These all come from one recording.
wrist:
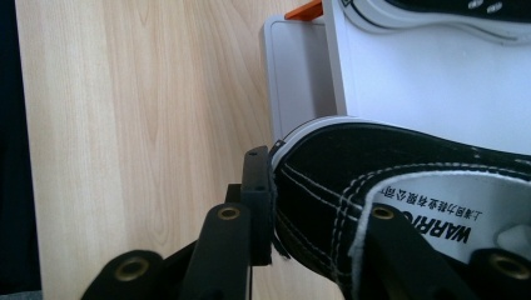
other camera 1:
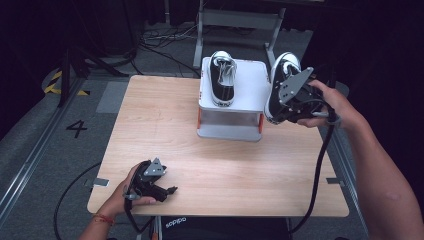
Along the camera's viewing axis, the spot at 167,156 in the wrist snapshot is 32.4cm out.
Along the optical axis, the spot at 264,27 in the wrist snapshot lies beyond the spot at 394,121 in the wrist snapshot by 15.7cm.
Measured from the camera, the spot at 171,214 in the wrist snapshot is 32.0cm away.
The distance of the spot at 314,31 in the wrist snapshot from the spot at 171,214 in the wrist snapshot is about 31.2cm.
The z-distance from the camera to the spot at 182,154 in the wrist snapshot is 32.9cm.
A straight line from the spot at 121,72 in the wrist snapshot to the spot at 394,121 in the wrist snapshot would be 29.6cm long.
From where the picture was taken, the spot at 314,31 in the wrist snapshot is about 38.8cm away.
